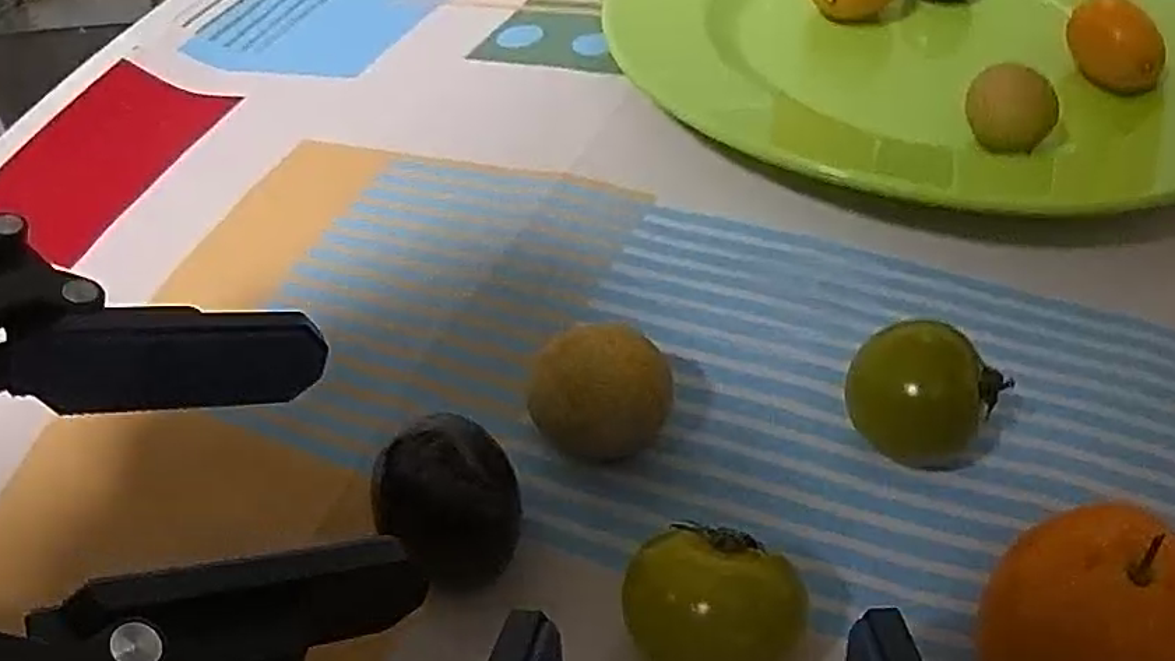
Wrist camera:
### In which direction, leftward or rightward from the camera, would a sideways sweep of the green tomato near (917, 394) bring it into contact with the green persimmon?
Leftward.

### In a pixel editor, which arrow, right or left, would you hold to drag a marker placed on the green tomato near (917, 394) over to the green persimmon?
Left.

